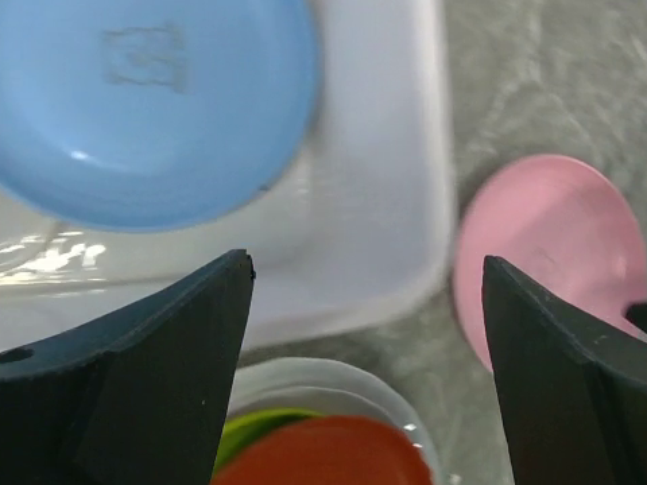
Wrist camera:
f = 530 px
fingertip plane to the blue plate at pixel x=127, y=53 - 178 mm.
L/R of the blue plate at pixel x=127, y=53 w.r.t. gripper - Left.
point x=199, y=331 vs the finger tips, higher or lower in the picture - Lower.
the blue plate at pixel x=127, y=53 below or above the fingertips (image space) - Above.
